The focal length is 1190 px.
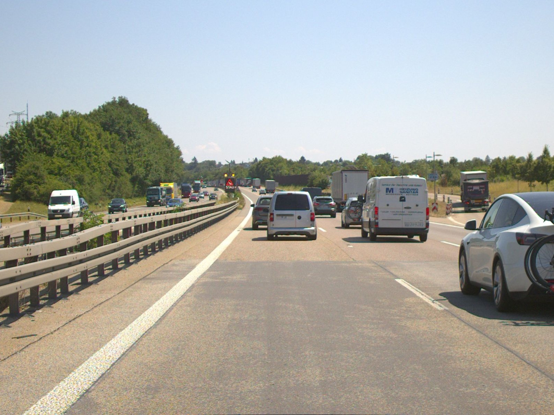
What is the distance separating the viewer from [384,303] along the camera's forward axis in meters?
16.8

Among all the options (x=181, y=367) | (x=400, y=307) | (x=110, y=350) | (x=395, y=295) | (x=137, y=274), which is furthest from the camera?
(x=137, y=274)

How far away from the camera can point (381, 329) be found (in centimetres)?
1348

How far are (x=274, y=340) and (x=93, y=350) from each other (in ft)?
6.47

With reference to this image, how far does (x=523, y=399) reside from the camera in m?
8.85

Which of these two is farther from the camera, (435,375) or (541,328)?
(541,328)

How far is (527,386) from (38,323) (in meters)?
7.12

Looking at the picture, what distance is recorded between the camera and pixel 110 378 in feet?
32.3

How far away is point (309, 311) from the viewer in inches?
616

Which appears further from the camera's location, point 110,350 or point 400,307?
point 400,307

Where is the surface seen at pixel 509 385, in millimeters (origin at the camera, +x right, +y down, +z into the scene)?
(1867, 1423, 9510)

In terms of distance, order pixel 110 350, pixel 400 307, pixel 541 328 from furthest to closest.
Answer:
1. pixel 400 307
2. pixel 541 328
3. pixel 110 350

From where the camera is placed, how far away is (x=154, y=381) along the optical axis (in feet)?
31.9

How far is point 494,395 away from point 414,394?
61cm

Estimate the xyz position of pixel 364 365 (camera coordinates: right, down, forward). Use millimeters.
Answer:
(778, 1403, 10602)

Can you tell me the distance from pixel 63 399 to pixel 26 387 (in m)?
0.73

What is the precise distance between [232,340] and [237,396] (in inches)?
147

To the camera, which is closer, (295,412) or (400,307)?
(295,412)

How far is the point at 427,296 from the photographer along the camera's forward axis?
58.9 ft

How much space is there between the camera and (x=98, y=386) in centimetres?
949

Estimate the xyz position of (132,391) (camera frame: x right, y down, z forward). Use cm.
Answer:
(-112, 142, 924)

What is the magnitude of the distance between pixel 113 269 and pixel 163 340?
35.5ft

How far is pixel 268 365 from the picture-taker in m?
10.7
